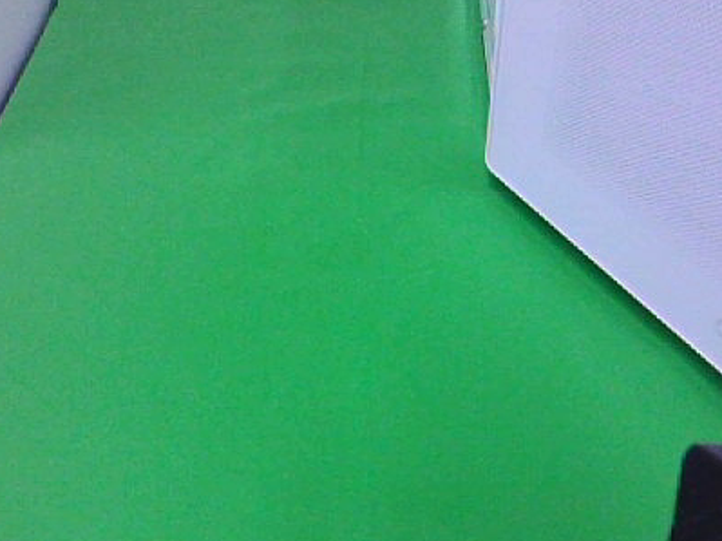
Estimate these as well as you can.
is the spot at [299, 279] behind the spot at [650, 527] depth-wise
Options: Yes | No
Yes
Which one is more in the foreground, the spot at [639, 469] or the spot at [198, 254]?
Options: the spot at [639, 469] | the spot at [198, 254]
the spot at [639, 469]
Determine whether the spot at [295, 180] is located at a distance greater than 33 cm from the camera.
Options: Yes | No
Yes
Where along the depth axis is the spot at [194, 286], counting from the camera?
Options: 50 cm | 28 cm | 88 cm
50 cm
What's the depth of the spot at [438, 274] in this frame?
Options: 111 cm | 50 cm | 165 cm | 74 cm
50 cm
What is the direct line distance between the spot at [438, 274] and the spot at [650, 527]?
Options: 11 cm | 17 cm
17 cm
